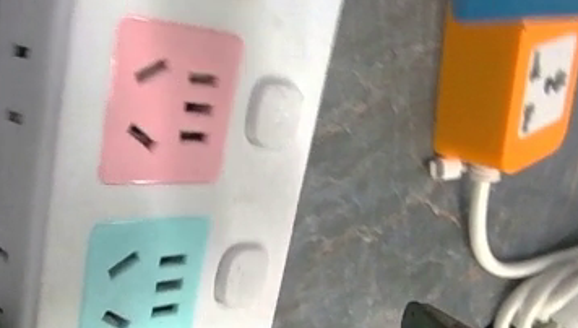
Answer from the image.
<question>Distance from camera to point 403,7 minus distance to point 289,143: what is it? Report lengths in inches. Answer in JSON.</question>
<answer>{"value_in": 3.1}</answer>
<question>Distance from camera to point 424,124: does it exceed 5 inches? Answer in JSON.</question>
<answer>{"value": true}</answer>
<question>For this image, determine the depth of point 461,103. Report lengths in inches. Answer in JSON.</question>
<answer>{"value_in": 10.8}</answer>
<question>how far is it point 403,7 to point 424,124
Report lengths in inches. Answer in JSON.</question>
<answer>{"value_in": 2.0}</answer>
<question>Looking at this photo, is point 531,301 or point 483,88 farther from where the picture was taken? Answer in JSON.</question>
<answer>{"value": "point 531,301"}</answer>
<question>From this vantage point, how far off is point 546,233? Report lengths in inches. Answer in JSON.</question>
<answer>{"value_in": 15.9}</answer>
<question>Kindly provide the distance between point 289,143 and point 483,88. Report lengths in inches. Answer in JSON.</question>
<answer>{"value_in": 4.7}</answer>
